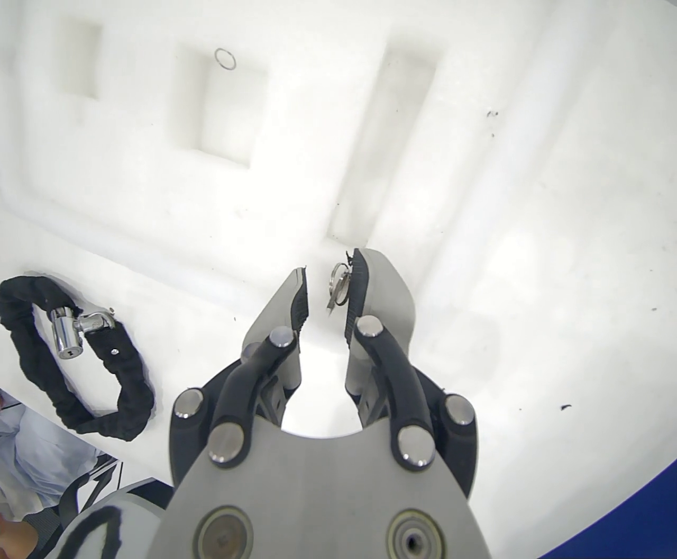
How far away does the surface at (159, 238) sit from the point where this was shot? 18.6 cm
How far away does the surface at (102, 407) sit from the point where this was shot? 29.8 cm
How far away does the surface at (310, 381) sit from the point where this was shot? 21.4 cm
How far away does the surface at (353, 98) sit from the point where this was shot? 12.7 cm
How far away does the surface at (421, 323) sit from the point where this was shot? 17.6 cm
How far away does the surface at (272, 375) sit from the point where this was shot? 7.7 cm
